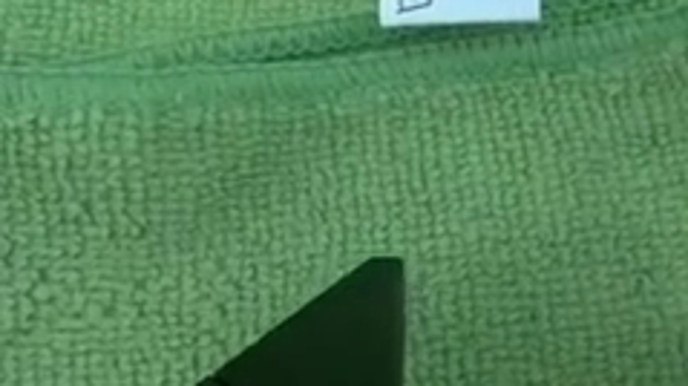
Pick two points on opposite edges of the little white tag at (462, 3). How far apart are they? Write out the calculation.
Real size ≈ 2.2 cm
Opposite edges: (377, 7), (541, 0)
Size in the image = √((541 - 377)² + (7 - 0)²) = 164 px
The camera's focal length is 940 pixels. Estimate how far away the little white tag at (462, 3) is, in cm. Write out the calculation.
Distance from the camera = focal length × real size / size in the image = 940 × 2.2 / 164 = 12.6 cm
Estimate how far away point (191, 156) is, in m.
0.13
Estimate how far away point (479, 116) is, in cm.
12.7
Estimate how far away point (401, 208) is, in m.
0.12
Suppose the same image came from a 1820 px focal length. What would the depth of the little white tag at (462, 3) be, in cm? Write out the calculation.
Distance from the camera = focal length × real size / size in the image = 1820 × 2.2 / 164 = 24.4 cm
